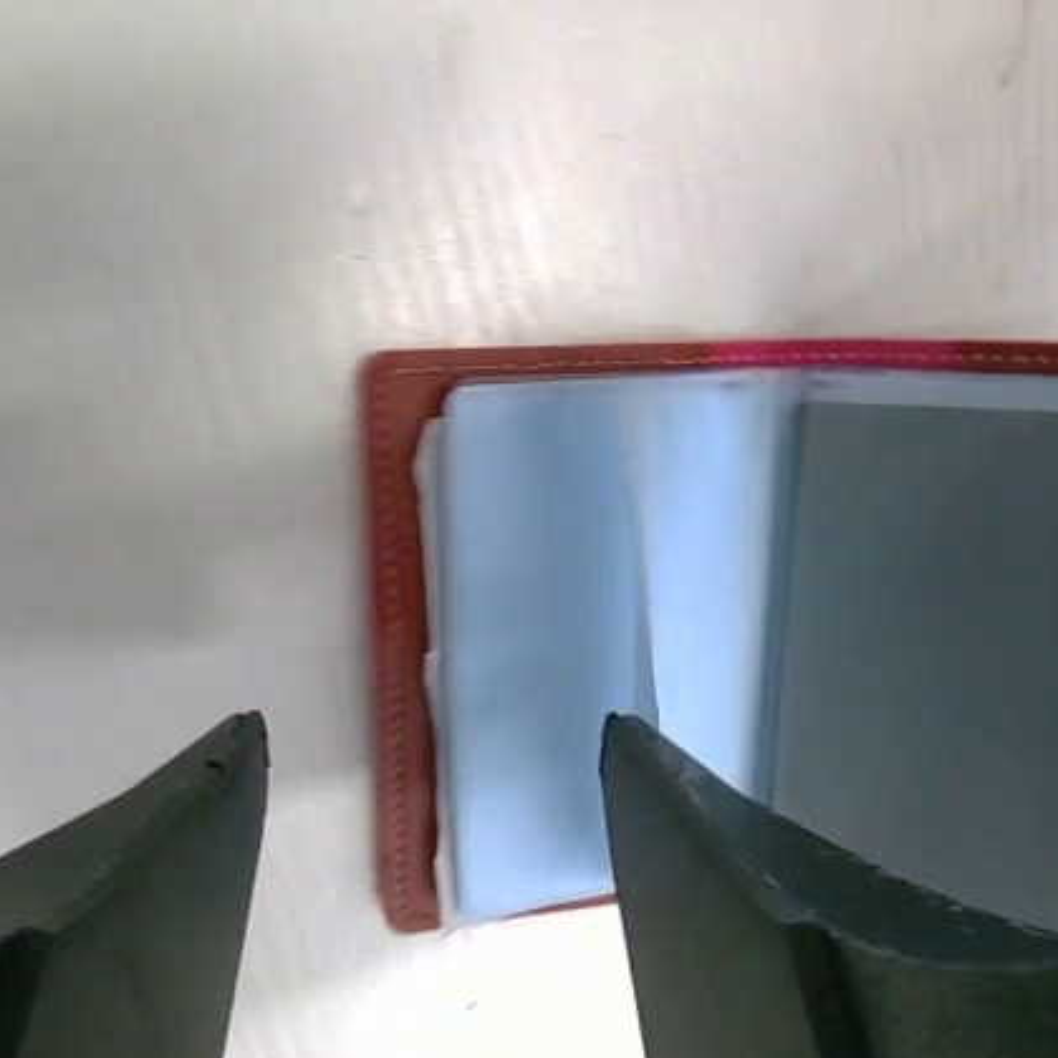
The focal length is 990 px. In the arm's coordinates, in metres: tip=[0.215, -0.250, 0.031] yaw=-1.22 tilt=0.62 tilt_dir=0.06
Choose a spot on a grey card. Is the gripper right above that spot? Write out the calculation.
Grey card: pixel (973, 544)
Spot straight below the gripper: (409, 689)
Offset right in the image ≈ 0.078 m
Offset up in the image ≈ 0.029 m
Image right, in the arm's axes = (cos(yaw), sin(yaw)) = (cos(-1.22), sin(-1.22)) = (0.344, -0.939)
Image up, in the arm's axes = (-sin(yaw), cos(yaw)) = (0.939, 0.344)
Move = offset right × image right + offset up × image up = 0.078 × (0.344, -0.939) + 0.029 × (0.939, 0.344) = (0.054, -0.063) m
Target = tip + move = (0.215, -0.250) + (0.054, -0.063) = (0.269, -0.313) m
Distance to move = √(0.054² + (-0.063)²) = 0.083 m
Lined up (within 0.02 m)? 0.083 ≥ 0.02, so no
